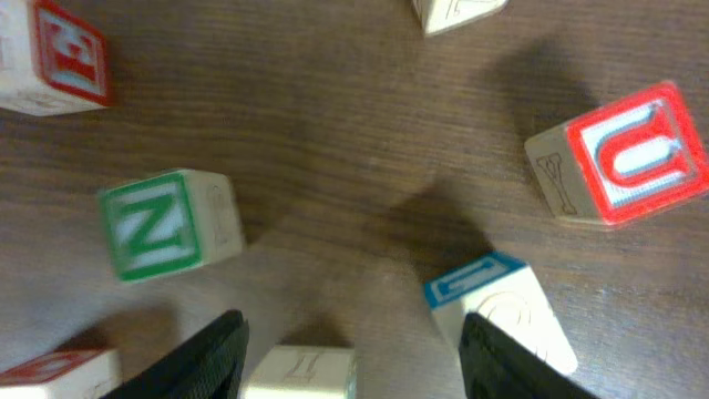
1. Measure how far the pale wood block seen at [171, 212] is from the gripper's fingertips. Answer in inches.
2.6 inches
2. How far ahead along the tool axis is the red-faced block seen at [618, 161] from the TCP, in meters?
0.022 meters
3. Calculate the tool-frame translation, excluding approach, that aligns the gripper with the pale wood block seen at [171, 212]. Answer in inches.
left 2.2 inches; up 0.8 inches
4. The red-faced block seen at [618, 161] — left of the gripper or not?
no
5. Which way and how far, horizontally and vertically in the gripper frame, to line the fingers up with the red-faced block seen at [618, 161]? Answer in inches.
right 2.9 inches; up 1.6 inches
